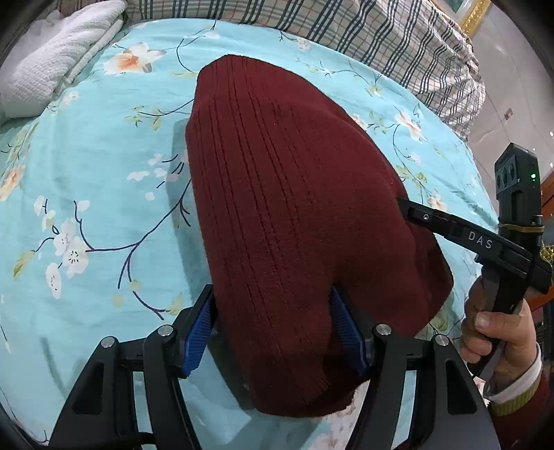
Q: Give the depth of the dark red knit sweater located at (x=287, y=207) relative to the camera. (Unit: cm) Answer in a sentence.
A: The dark red knit sweater located at (x=287, y=207) sits about 9.8 centimetres away.
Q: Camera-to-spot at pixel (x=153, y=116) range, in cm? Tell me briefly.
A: Depth: 16.6 centimetres.
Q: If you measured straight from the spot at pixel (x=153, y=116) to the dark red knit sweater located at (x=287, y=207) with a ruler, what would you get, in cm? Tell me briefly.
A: Around 17.7 centimetres.
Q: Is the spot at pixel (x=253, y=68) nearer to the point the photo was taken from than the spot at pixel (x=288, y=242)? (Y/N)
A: N.
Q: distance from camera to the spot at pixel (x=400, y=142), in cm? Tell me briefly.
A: The depth is 34.0 centimetres.
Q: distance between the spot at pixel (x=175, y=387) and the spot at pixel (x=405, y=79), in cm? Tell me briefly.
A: 75.1 centimetres or so.
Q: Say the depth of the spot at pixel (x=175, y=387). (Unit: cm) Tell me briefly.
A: It's about 4.9 centimetres away.
